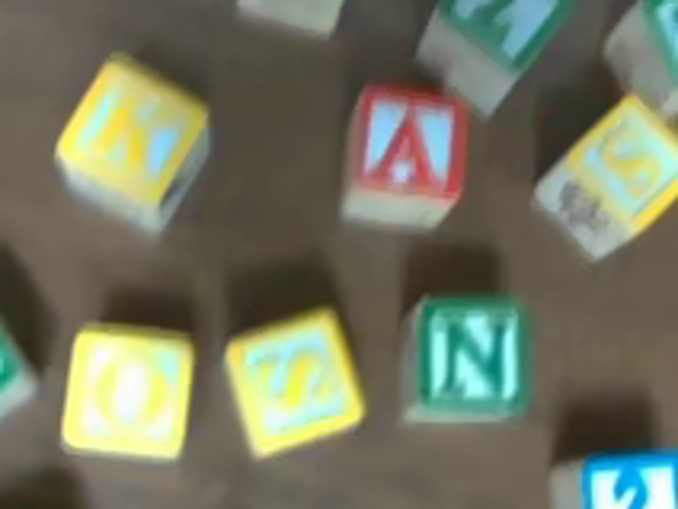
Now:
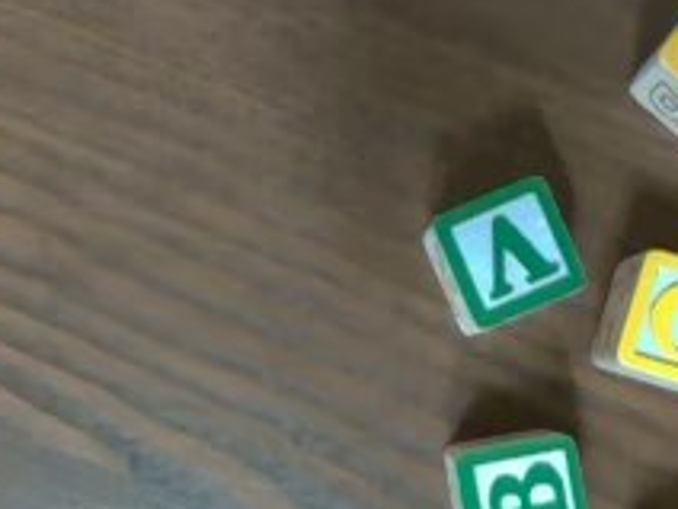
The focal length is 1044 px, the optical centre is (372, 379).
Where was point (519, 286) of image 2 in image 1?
out of view
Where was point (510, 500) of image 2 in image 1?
out of view
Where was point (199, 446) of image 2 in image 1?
out of view
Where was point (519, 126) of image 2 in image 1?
out of view
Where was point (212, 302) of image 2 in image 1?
out of view
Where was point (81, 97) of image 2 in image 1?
out of view
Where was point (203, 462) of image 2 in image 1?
out of view
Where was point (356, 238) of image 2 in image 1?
out of view
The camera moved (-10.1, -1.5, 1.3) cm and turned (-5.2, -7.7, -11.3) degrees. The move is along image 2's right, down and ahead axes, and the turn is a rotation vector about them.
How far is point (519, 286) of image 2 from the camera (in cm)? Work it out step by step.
Same point in image 1: out of view, so can't triangulate
Estimated depth ≈ 25.5 cm
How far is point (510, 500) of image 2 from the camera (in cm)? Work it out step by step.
Same point in image 1: out of view, so can't triangulate
Estimated depth ≈ 25.5 cm
